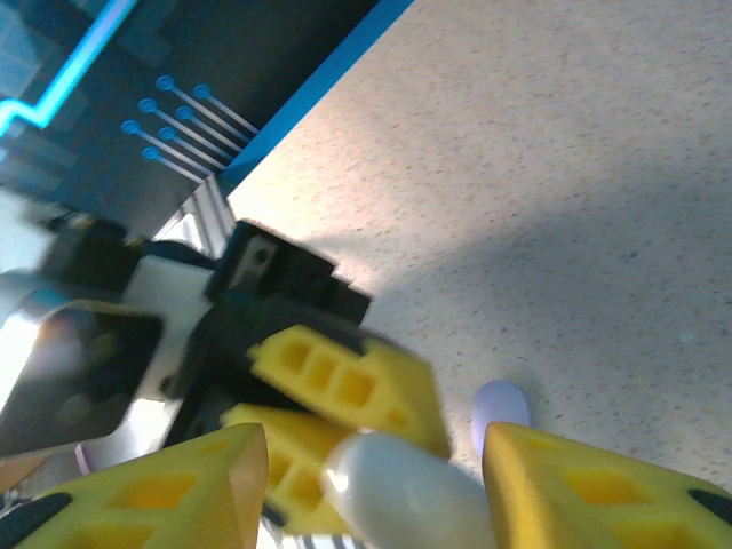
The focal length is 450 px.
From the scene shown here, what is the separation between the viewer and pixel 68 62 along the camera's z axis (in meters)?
0.482

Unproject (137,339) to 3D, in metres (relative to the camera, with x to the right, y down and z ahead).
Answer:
(-0.066, 0.017, 0.128)

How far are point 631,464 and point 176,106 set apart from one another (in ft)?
2.046

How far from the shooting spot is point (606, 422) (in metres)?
0.293

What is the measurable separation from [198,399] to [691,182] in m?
0.339

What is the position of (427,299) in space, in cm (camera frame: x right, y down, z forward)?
(5.2, 1.8, 39.5)

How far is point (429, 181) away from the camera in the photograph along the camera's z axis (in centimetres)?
43.2

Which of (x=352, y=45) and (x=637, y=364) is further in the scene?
(x=352, y=45)

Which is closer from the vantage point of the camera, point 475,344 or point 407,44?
point 475,344

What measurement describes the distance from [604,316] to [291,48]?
495 mm

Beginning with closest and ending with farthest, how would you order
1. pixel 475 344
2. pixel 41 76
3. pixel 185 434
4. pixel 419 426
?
pixel 419 426 → pixel 185 434 → pixel 475 344 → pixel 41 76

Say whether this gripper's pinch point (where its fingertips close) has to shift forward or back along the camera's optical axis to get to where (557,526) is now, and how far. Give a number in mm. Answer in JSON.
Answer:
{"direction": "back", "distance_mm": 34}

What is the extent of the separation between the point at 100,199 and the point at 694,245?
0.670 m

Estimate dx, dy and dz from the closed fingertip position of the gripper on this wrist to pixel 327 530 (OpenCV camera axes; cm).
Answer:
(-1.3, 3.6, 3.2)

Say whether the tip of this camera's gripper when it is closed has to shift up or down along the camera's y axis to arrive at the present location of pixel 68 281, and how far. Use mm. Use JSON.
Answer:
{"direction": "up", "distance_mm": 34}

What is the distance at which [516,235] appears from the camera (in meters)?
0.367

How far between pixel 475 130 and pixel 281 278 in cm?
31.0

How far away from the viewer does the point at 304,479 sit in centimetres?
13.3

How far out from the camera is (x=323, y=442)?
0.141m

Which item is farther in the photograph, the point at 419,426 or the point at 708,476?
the point at 708,476

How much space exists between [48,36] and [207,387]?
0.500 meters

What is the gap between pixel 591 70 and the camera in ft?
1.224

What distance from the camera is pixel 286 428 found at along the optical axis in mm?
141

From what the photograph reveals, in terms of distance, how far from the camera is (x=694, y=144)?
31.3 centimetres

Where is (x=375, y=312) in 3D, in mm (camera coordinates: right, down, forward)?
(8, 32, 421)

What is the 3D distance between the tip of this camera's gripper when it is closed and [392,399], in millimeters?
34

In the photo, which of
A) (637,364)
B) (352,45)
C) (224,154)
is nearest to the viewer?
(637,364)
